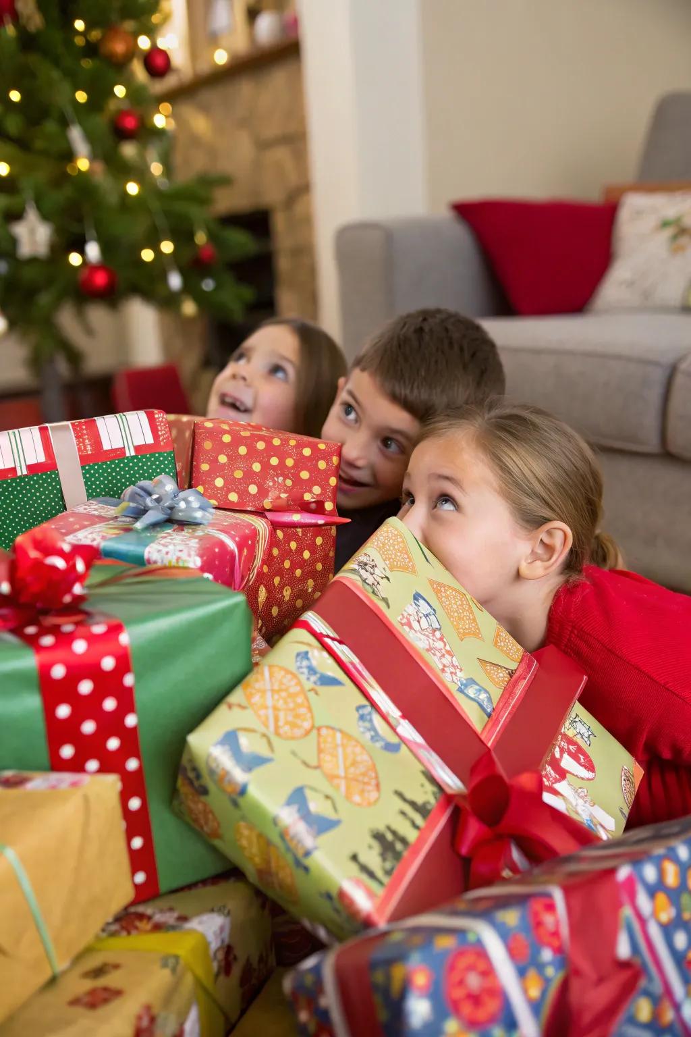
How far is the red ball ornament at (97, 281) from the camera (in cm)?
247.5
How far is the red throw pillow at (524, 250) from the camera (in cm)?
215.0
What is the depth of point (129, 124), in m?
2.56
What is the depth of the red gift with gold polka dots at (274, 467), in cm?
98.0
